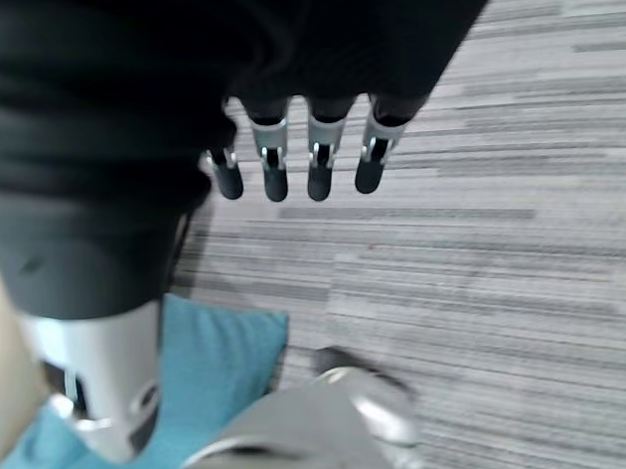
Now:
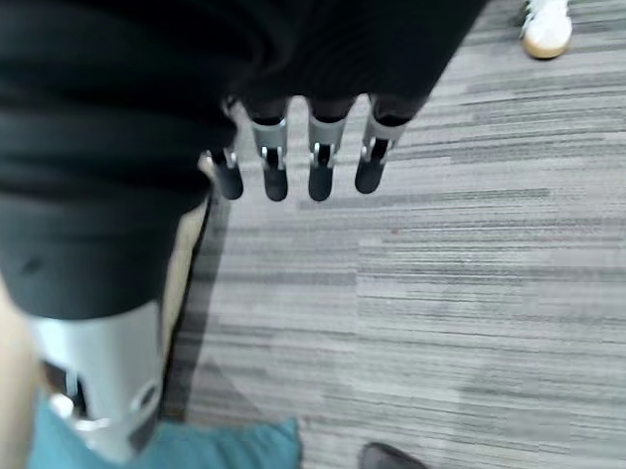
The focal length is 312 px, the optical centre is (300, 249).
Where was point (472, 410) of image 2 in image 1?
[426, 437]
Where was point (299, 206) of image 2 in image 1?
[280, 214]
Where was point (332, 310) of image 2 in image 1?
[302, 324]
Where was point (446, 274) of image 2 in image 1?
[417, 297]
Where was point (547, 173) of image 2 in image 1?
[537, 193]
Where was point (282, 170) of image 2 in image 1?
on the gripper
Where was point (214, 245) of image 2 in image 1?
[195, 250]
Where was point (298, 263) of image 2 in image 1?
[274, 274]
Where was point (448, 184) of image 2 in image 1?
[430, 199]
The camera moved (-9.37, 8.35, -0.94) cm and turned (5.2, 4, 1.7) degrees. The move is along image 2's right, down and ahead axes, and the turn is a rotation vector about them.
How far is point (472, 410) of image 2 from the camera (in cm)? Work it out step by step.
In image 1: (426, 437)
Lens distortion: small
Corrected for the turn = (426, 437) rotated by (-5.2, -4, -1.7) degrees = (414, 468)
Disparity in x = 414 - 472 = -58 px
Pixels from centre = 414 - 300 = 114 px
Depth = (focal length · move right - pixels from centre · move ahead) / disparity = (312 · (-9.37) - 114 · (-0.94)) / (-58) = (-2923.44 - (-107.16)) / (-58) = -2816.28 / (-58) = 48.6 cm
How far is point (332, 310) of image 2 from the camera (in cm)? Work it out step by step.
In image 1: (302, 324)
Lens distortion: small
Corrected for the turn = (302, 324) rotated by (-5.2, -4, -1.7) degrees = (283, 355)
Disparity in x = 283 - 332 = -49 px
Pixels from centre = 283 - 300 = -17 px
Depth = (focal length · move right - pixels from centre · move ahead) / disparity = (312 · (-9.37) - (-17) · (-0.94)) / (-49) = (-2923.44 - 15.98) / (-49) = -2939.42 / (-49) = 60.0 cm
